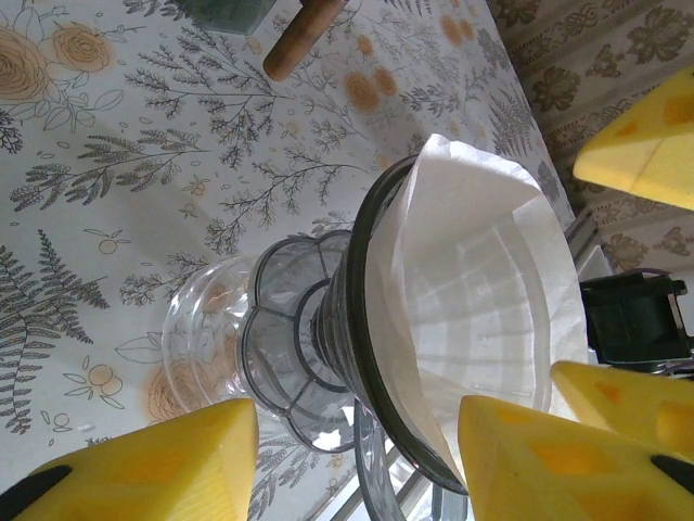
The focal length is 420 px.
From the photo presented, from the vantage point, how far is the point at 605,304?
379 millimetres

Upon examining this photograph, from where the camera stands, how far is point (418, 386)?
0.092 metres

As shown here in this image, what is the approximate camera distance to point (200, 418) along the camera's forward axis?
0.081 meters

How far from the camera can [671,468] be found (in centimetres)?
6.0

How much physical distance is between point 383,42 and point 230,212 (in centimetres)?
26.2

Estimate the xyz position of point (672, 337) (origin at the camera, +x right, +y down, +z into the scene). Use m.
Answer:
(0.267, 0.063, 0.347)

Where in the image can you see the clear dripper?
(293, 347)

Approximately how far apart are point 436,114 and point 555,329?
1.152ft

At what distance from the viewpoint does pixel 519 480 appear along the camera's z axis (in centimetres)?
6.1

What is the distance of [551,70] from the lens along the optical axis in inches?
25.08

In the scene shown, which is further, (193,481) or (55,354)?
(55,354)

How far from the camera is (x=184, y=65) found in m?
0.277

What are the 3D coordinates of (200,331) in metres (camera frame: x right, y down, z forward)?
(-0.089, 0.041, 0.248)

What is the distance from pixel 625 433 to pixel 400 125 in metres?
0.360

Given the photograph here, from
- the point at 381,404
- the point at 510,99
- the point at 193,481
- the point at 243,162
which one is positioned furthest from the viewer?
the point at 510,99

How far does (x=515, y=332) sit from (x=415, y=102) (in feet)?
1.097

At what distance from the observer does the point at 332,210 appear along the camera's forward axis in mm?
333

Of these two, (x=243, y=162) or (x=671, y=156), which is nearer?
(x=671, y=156)

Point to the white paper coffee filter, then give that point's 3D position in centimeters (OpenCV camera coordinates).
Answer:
(477, 282), at (5.1, 0.9, 16.9)
